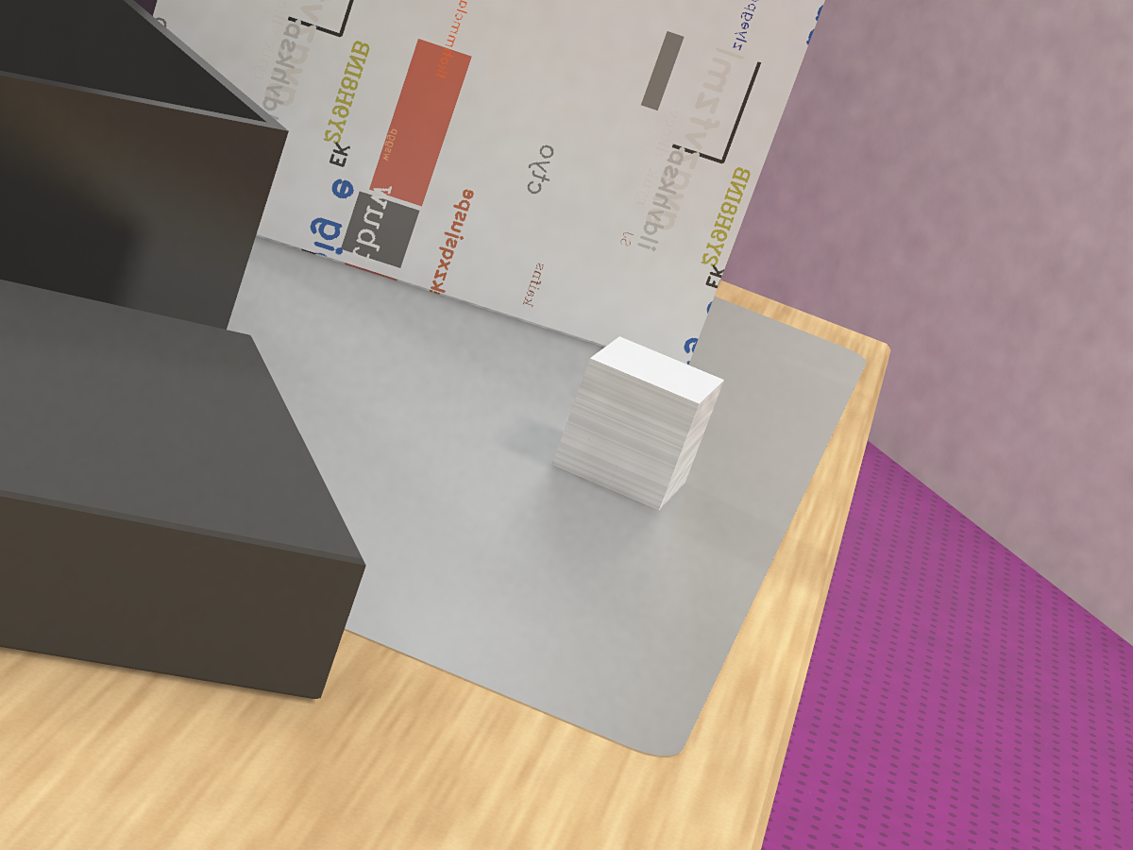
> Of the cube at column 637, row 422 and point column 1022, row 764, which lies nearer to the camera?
The cube at column 637, row 422 is in front.
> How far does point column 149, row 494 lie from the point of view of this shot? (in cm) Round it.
Roughly 45 centimetres from the viewpoint.
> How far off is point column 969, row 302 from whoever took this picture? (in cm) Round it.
The camera is 400 centimetres from point column 969, row 302.
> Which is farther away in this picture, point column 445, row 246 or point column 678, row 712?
Probably point column 445, row 246.
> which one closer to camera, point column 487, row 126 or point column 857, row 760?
I'd say point column 487, row 126.
